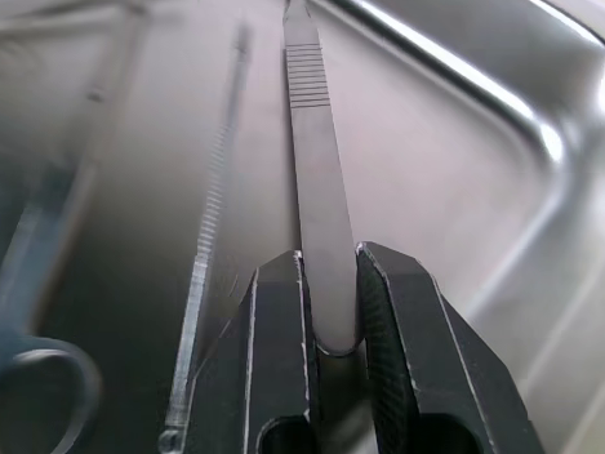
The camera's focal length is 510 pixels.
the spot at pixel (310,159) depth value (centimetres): 11.5
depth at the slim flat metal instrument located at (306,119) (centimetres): 12.3
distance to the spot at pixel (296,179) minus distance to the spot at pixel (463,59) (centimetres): -4.2
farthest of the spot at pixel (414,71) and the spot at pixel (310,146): spot at pixel (414,71)
